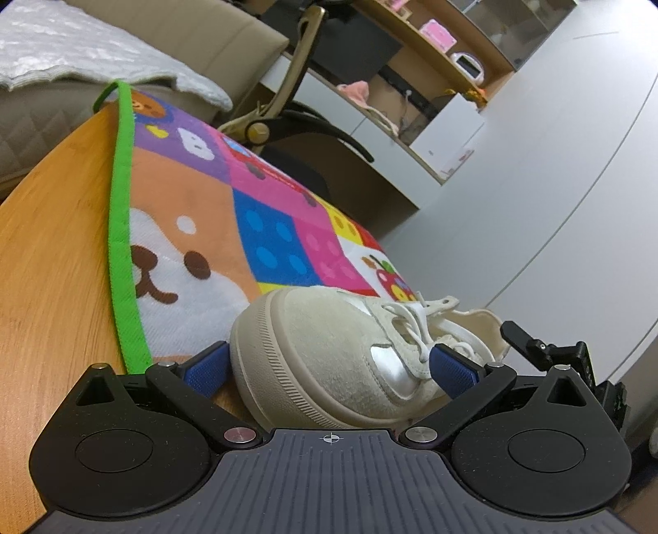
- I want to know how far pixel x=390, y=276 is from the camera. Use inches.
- approx. 18.6 in
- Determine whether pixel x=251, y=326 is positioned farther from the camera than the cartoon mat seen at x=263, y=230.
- no
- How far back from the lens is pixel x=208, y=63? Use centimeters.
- approx. 94.3 cm
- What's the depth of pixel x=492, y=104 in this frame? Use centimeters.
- approx. 127.8 cm
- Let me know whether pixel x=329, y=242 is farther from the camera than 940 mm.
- no
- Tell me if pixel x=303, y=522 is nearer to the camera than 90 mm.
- yes
